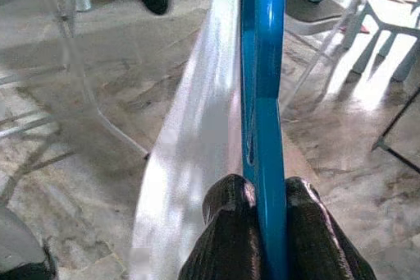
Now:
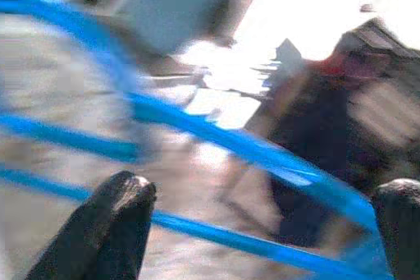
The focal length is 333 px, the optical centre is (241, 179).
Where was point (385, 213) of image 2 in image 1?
on the gripper
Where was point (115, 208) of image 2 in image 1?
on the gripper
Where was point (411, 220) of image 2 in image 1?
on the gripper
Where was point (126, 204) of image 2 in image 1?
on the gripper
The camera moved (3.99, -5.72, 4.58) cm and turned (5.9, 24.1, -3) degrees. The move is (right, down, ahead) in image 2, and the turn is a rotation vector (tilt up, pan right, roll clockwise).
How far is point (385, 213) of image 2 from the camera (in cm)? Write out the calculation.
Match in image 1: it moves with the camera, so can't triangulate
Depth ≈ 9.1 cm
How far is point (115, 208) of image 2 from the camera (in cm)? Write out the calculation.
Match in image 1: it moves with the camera, so can't triangulate
Depth ≈ 7.3 cm
